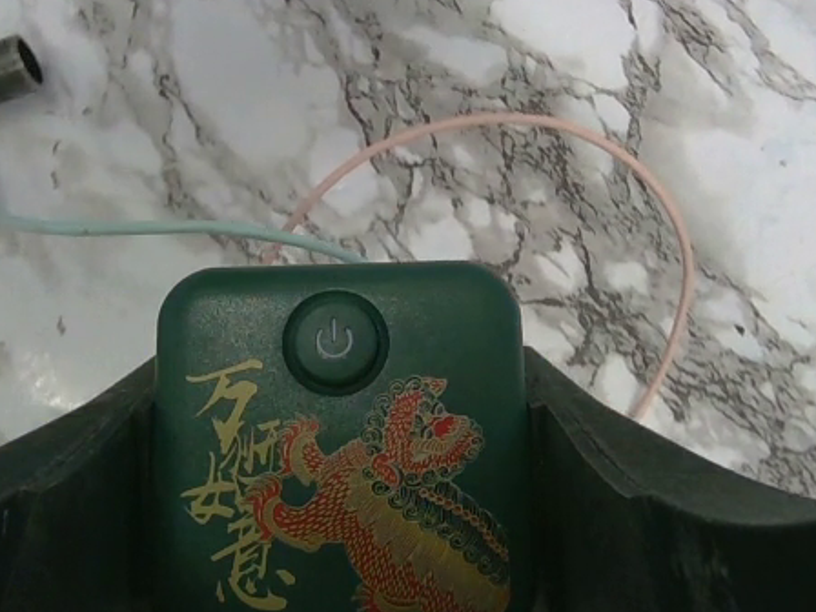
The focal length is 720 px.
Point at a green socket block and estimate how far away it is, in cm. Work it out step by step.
Position in the image: (343, 432)
Opposite edges: (152, 461), (529, 453)
Apparent size = sqrt((529 - 152)^2 + (461 - 453)^2) = 377 px
True size: about 5.5 cm
Distance from the camera = focal length * true size / apparent size = 720 * 5.5 / 377 = 10.5 cm
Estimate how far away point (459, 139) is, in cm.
26.6
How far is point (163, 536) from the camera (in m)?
0.101
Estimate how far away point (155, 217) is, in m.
0.262
